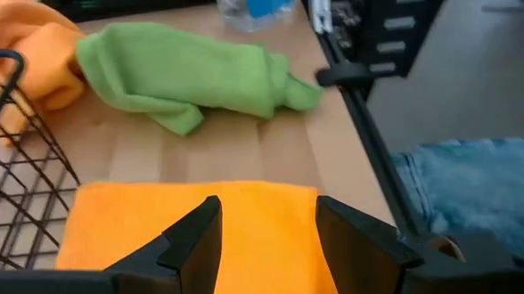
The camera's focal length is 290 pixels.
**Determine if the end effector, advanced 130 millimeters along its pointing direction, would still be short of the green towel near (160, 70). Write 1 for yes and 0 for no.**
1

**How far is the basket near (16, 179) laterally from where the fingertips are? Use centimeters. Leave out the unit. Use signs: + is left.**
22.2

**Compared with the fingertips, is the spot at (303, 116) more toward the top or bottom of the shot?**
top

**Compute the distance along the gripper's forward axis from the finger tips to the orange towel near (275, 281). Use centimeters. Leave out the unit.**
4.4

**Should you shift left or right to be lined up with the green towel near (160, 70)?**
left

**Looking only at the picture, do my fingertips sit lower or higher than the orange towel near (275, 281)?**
higher

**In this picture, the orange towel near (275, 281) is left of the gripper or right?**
right

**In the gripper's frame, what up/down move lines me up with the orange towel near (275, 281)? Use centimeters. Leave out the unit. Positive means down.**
7.2

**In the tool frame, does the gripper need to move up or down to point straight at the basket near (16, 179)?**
down

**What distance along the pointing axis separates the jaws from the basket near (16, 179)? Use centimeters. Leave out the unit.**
15.0

